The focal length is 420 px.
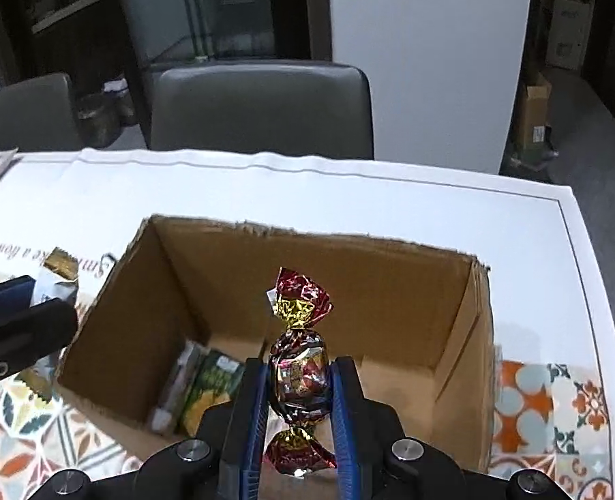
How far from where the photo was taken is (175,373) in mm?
323

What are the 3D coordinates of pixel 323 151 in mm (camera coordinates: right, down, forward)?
(24, -147, 621)

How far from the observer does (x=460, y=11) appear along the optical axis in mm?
1020

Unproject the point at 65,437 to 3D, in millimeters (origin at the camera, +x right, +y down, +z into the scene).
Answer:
(-227, 176, 320)

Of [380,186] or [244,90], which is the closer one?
[380,186]

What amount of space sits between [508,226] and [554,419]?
250 millimetres

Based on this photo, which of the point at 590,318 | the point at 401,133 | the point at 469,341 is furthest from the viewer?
the point at 401,133

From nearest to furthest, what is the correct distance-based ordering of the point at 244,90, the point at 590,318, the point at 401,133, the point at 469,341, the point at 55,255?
the point at 55,255 < the point at 469,341 < the point at 590,318 < the point at 244,90 < the point at 401,133

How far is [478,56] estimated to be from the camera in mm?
1106

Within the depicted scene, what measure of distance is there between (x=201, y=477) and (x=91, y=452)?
12.97 inches

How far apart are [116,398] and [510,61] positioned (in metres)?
1.310

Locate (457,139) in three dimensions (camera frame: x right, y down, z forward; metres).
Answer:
(0.508, -0.375, 1.331)

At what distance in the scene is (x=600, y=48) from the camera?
2258 millimetres

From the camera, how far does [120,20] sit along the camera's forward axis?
132.2 centimetres

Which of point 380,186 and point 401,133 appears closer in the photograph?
point 380,186

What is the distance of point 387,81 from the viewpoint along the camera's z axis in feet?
4.082

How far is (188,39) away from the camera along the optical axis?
1378 millimetres

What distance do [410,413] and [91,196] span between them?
53.4cm

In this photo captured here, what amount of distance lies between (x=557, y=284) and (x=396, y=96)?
1018mm

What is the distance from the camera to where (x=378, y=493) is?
0.217ft

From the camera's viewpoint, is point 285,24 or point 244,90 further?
point 285,24

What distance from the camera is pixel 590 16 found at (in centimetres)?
228.0

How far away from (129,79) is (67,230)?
49.07 inches
